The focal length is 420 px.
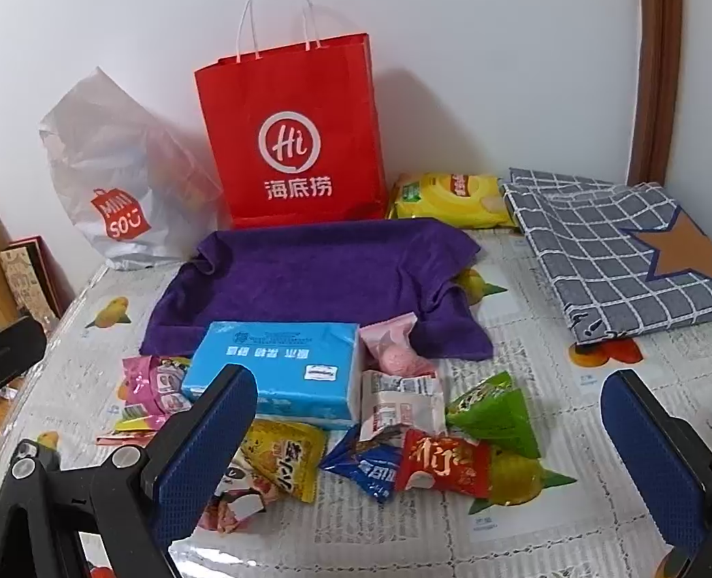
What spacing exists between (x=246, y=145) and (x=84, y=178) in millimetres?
248

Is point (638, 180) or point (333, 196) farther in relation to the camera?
point (638, 180)

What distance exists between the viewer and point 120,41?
53.1cm

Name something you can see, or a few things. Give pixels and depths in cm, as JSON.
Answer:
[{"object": "purple towel", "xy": [318, 278], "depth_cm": 52.8}, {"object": "red paper bag", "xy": [295, 131], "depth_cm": 49.8}, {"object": "white plastic shopping bag", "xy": [114, 189], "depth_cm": 50.9}, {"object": "yellow chip bag", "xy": [455, 193], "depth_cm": 57.1}, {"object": "blue tissue pack", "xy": [278, 367], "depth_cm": 34.4}, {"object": "folded checked cloth", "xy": [618, 237], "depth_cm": 47.6}]

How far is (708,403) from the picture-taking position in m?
0.277

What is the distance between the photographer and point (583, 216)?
0.523m

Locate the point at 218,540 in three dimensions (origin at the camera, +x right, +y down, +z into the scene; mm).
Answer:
(-116, 198, 277)

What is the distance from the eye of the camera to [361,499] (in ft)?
0.978

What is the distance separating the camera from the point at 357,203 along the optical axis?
1.802 ft

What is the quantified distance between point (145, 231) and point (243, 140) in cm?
20.3

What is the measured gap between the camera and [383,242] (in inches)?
21.88

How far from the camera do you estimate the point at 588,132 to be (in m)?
0.586

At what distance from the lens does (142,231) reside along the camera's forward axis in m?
0.562

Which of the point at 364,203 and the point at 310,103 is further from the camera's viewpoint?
the point at 364,203

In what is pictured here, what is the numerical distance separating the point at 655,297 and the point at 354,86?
41.8cm

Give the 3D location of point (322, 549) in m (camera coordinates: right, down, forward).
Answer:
(-0.032, 0.191, 0.266)

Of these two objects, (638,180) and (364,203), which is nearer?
(364,203)

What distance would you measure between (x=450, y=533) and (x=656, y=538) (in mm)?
156
